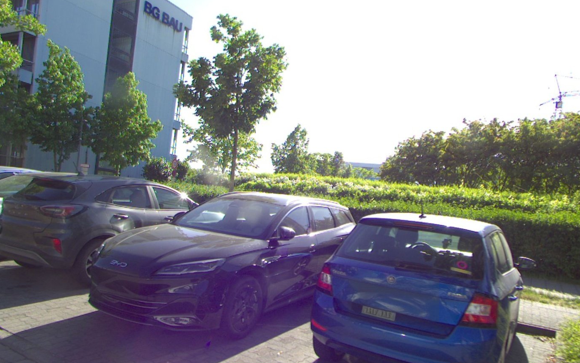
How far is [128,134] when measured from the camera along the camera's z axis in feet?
114

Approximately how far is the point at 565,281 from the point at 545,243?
41.7 inches

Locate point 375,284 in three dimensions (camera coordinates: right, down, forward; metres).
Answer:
(0.68, 0.79, 3.26)

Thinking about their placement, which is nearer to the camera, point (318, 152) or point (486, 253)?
point (486, 253)

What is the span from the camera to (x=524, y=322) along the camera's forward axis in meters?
5.81

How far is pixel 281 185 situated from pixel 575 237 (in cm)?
1217

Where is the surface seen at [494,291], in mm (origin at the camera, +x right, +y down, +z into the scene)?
(1523, 791, 3032)

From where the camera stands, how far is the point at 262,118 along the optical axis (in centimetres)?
1173

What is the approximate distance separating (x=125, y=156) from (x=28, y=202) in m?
31.0

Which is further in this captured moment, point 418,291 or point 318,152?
point 318,152

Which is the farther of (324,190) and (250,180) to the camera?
(250,180)

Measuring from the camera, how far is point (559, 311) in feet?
22.0

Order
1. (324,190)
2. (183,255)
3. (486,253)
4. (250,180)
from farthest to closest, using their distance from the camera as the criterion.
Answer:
(250,180) → (324,190) → (183,255) → (486,253)

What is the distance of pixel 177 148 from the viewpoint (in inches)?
1823

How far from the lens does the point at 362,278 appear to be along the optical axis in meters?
3.36

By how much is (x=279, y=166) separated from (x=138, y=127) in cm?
1189

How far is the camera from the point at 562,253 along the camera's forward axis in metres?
10.6

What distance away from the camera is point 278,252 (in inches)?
190

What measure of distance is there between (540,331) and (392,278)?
3749 millimetres

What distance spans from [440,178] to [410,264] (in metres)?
24.3

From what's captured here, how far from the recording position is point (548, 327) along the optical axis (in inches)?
222

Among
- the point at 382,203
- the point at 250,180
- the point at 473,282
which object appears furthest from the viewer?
the point at 250,180

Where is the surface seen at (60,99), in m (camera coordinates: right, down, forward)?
(-15.08, -5.09, 28.33)
